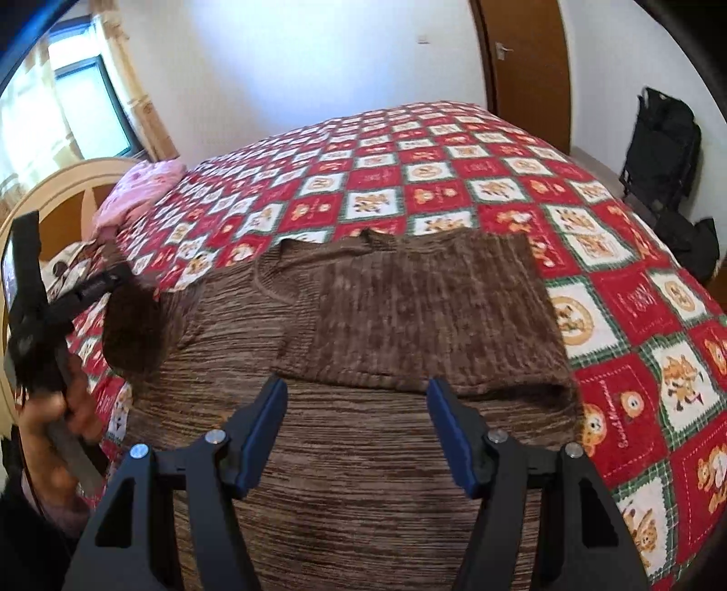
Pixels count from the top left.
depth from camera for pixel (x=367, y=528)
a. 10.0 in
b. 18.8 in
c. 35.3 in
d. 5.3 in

d

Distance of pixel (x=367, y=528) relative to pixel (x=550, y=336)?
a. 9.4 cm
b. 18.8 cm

b

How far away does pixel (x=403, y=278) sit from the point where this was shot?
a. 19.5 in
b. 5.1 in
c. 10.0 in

c

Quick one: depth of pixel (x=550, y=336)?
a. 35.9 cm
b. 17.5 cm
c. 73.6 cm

b

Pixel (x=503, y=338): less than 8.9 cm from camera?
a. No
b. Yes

a

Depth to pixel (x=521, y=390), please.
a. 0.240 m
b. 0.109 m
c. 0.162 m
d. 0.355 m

c

